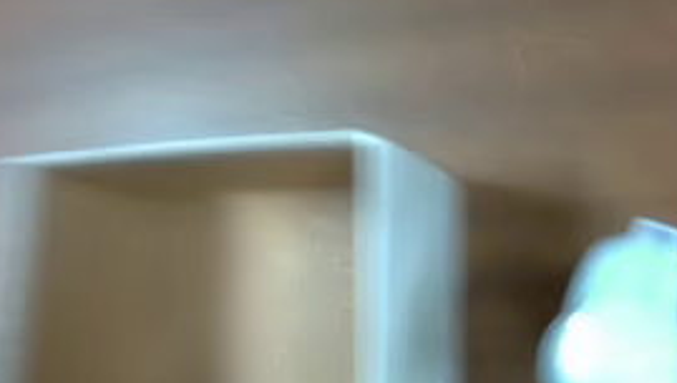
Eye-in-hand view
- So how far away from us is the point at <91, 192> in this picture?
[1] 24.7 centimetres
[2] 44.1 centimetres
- [2]
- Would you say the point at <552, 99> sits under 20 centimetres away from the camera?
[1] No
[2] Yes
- [1]
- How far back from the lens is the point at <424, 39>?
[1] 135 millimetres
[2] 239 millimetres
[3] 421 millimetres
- [3]
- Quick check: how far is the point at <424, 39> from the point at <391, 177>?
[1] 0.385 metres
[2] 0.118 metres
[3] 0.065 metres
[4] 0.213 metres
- [2]
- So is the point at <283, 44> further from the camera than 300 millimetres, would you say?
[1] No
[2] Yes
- [2]
